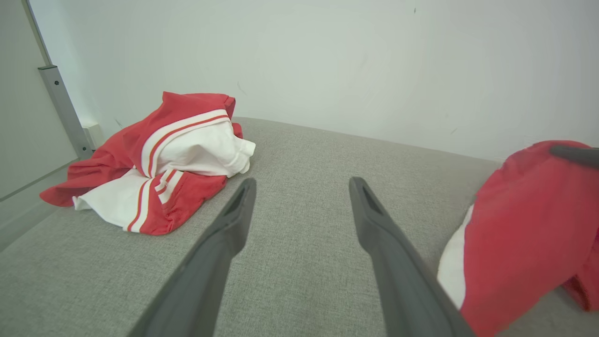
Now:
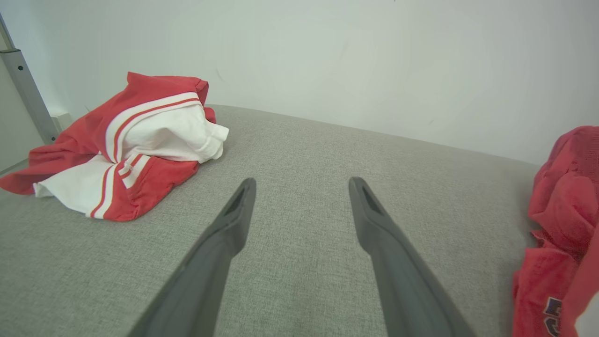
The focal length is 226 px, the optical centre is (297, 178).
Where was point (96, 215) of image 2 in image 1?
[133, 229]
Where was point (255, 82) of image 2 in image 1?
[275, 94]
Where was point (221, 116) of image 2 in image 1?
[245, 130]
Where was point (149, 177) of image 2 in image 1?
[182, 192]
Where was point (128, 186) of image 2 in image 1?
[163, 201]
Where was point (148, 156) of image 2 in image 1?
[181, 172]
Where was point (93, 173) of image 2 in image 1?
[129, 187]
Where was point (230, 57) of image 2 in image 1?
[252, 70]
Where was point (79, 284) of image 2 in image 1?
[119, 297]
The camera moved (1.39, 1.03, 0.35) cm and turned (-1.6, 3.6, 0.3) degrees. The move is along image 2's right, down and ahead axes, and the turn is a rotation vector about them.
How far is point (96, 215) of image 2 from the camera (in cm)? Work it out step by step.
In image 1: (133, 229)
Lens distortion: too large to triangulate
Depth by eye ≈ 20.6 cm
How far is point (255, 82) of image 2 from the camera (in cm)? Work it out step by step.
In image 1: (275, 94)
Lens distortion: small
With the camera's turn undone = (275, 94) rotated by (1.6, -3.6, -0.3) degrees = (260, 86)
Shift in x = 260 − 255 = 5 px, too small to triangulate
Depth by eye ≈ 60.3 cm
